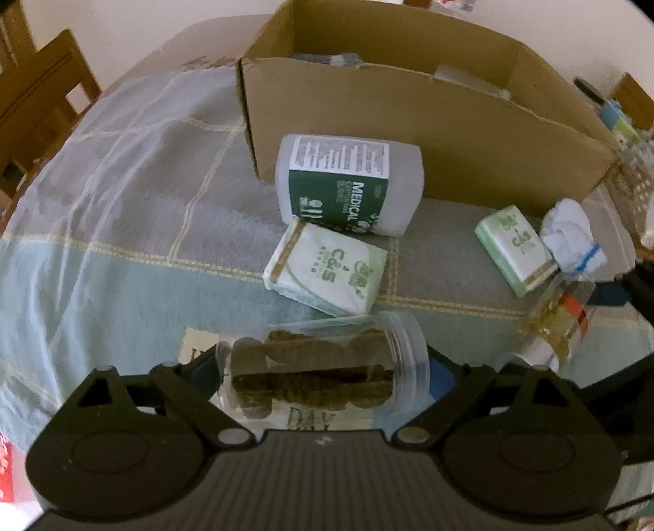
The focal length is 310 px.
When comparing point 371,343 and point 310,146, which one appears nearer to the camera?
point 371,343

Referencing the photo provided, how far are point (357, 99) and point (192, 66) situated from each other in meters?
0.360

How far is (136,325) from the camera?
172 mm

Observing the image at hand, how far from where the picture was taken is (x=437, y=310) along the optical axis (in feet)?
0.610

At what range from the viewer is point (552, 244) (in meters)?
0.183

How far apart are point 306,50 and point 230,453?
0.382m

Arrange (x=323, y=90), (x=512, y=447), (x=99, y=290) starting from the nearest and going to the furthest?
(x=512, y=447)
(x=323, y=90)
(x=99, y=290)

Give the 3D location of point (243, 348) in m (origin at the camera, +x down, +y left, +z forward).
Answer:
(0.029, 0.033, 0.117)

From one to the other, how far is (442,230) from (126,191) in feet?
0.847

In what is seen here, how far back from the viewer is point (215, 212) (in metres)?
0.212

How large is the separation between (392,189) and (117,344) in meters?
0.197

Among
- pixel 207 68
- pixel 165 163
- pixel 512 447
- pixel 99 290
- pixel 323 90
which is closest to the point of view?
pixel 512 447

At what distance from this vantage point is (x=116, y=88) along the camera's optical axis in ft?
1.069

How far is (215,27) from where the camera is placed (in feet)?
1.457

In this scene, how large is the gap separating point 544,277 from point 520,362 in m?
0.080

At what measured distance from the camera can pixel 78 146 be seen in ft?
0.837

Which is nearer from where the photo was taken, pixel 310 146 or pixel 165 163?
pixel 310 146

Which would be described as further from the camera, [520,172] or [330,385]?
[520,172]

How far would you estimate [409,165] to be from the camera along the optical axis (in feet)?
0.517

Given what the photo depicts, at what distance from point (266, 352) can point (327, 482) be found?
0.073m

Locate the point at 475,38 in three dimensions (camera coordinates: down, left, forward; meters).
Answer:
(-0.279, -0.179, 0.243)

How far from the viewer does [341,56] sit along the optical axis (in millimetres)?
260

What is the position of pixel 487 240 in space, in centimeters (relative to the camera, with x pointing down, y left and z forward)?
(-2.5, -11.8, 19.8)
